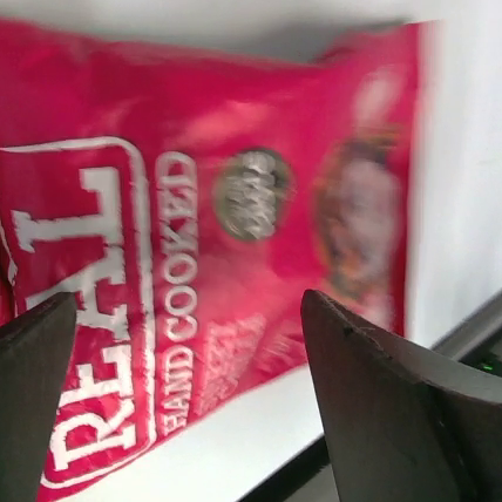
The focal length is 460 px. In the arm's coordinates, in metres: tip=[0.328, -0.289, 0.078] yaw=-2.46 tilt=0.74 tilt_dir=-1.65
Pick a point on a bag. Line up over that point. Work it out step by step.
Bag: at (183, 188)
Where the gripper would land: (164, 283)
Gap right in the image ≈ 0.009 m
Gap up in the image ≈ 0.033 m
Image right, in the arm's axes = (cos(yaw), sin(yaw)) = (cos(-2.46), sin(-2.46)) = (-0.777, -0.630)
Image up, in the arm's axes = (-sin(yaw), cos(yaw)) = (0.630, -0.777)
Move = gap right * image right + gap up * image up = 0.009 * (-0.777, -0.630) + 0.033 * (0.630, -0.777) = (0.014, -0.031) m
New position = tip + move = (0.328, -0.289) + (0.014, -0.031) = (0.342, -0.320) m
Length of the move = sqrt(0.014^2 + (-0.031)^2) = 0.034 m
Lined up already (within 0.02 m)? 0.034 >= 0.02, so no
